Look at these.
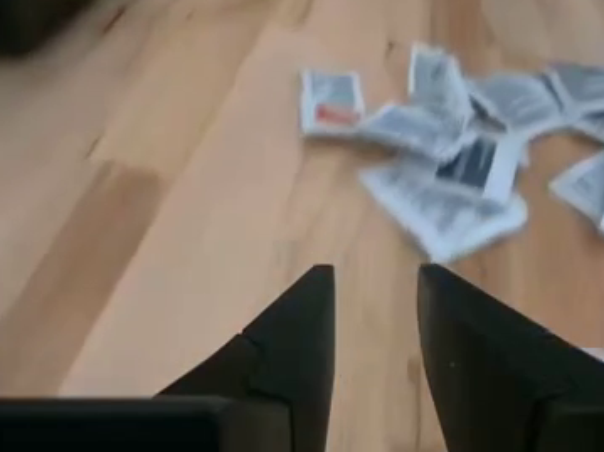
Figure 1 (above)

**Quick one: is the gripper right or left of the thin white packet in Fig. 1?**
Left

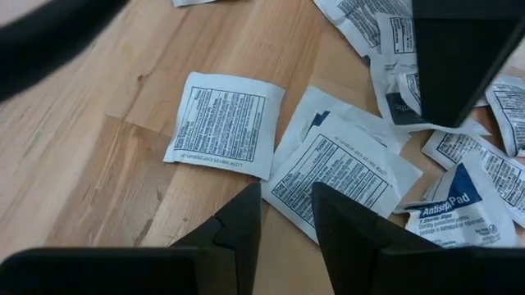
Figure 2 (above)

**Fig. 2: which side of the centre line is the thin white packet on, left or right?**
Right

